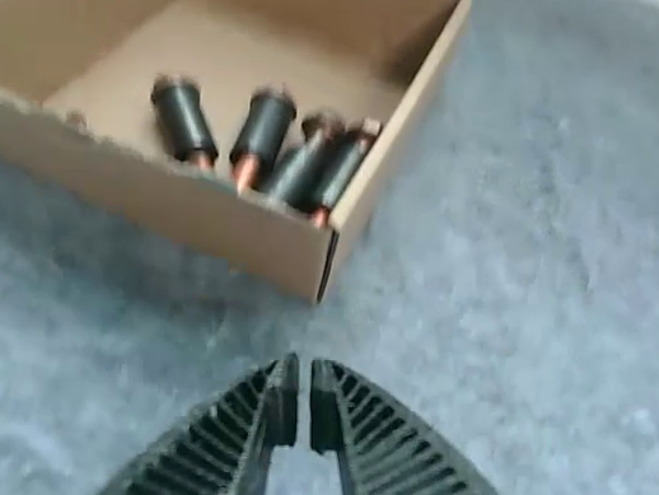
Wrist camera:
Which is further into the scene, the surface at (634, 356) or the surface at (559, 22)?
the surface at (559, 22)

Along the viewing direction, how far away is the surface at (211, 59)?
11.0 inches

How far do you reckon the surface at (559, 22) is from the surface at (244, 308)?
10.6 inches

